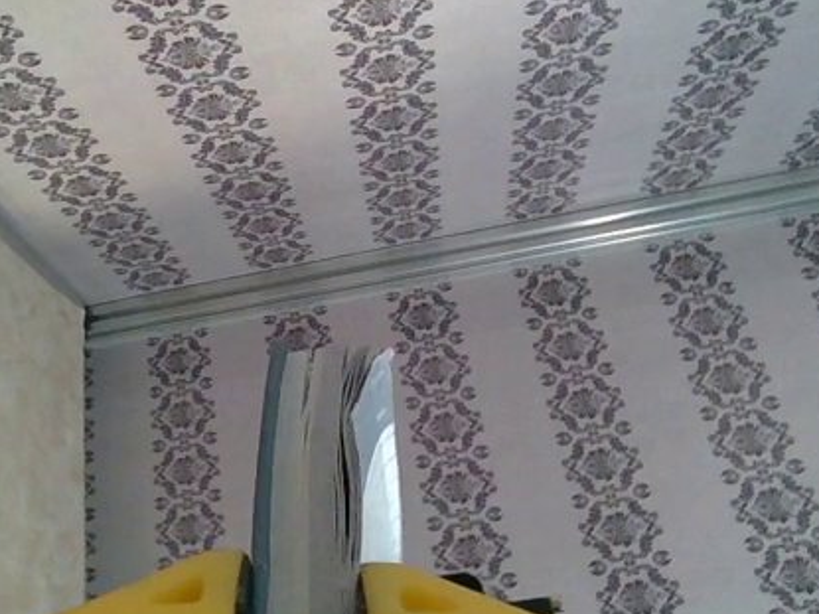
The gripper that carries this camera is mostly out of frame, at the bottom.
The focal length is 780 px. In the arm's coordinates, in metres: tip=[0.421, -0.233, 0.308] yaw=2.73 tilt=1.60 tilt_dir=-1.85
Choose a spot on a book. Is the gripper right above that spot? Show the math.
Book: pixel (312, 466)
Going straight down, the gripper lands: left of the picture
Gap right in the picture ≈ -0.014 m (measured in the arm's xy plane; from this camera angle, the point appears right of the landing spot)
Gap up in the picture ≈ 0.007 m
Picture right, in the arm's axes = (cos(yaw), sin(yaw)) = (cos(2.73), sin(2.73)) = (-0.916, 0.400)
Picture up, in the arm's axes = (-sin(yaw), cos(yaw)) = (-0.400, -0.916)
Move = gap right · picture right + gap up · picture up = -0.014 · (-0.916, 0.400) + 0.007 · (-0.400, -0.916) = (0.010, -0.012) m
New position = tip + move = (0.421, -0.233) + (0.010, -0.012) = (0.431, -0.245) m
Length of the move = √(0.010² + (-0.012)²) = 0.016 m
Lined up (within 0.02 m)? 0.016 < 0.02, so yes
